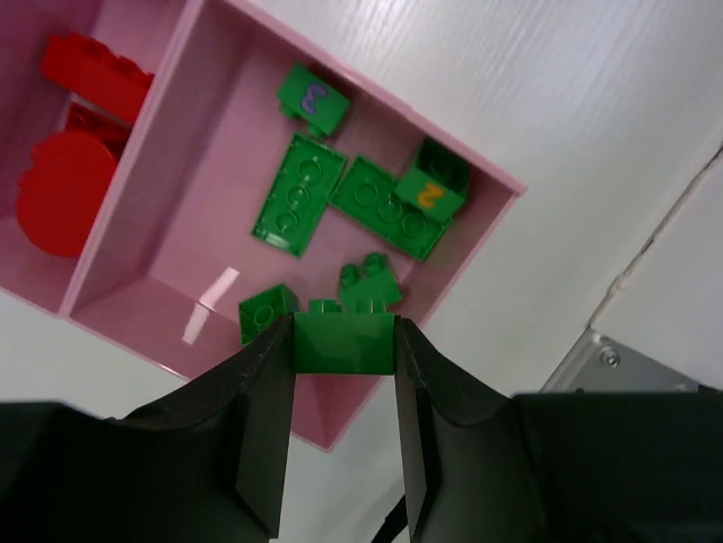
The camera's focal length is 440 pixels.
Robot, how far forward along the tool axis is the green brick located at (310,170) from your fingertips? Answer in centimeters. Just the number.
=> 12.0
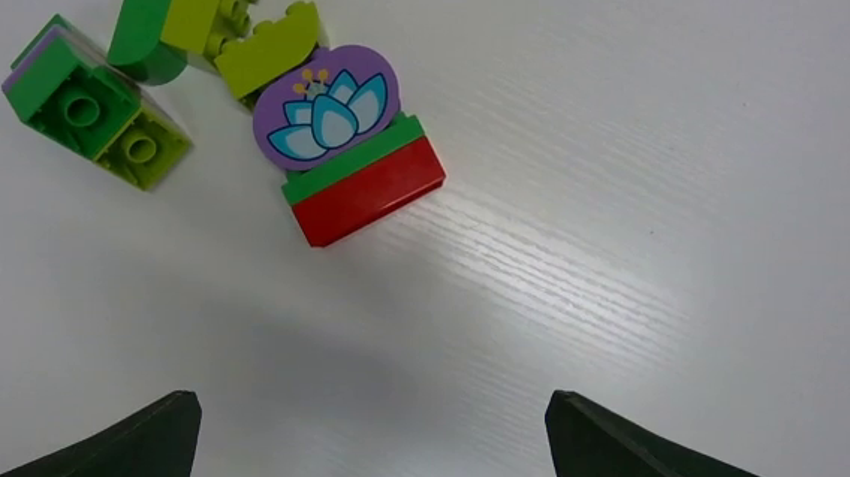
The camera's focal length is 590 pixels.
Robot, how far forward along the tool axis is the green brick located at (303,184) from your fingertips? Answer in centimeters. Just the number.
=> 12.0
